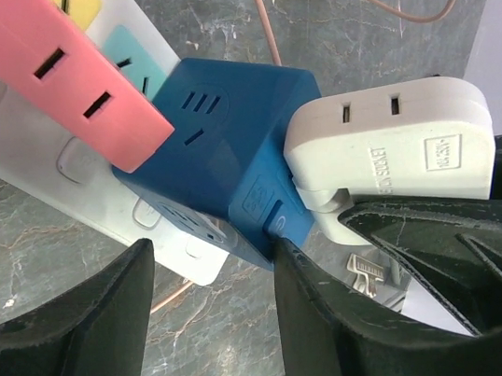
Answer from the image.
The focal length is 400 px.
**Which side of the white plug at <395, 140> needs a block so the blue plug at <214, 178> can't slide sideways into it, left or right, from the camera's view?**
left

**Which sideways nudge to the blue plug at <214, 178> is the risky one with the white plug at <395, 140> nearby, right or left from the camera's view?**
right

